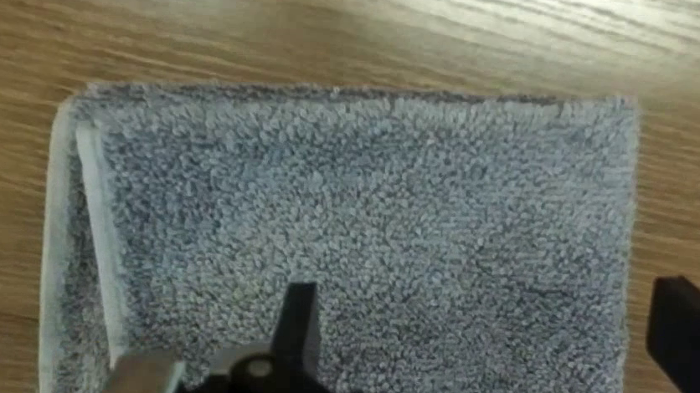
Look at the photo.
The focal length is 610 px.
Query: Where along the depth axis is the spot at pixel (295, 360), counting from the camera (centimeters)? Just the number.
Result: 12.1
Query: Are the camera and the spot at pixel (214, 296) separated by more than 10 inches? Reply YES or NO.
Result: NO
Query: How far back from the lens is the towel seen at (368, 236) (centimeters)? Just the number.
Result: 21.0
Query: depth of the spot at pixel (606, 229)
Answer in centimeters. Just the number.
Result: 20.8
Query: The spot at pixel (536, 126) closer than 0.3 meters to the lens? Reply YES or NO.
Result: YES
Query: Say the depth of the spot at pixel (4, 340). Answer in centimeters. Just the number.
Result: 22.2
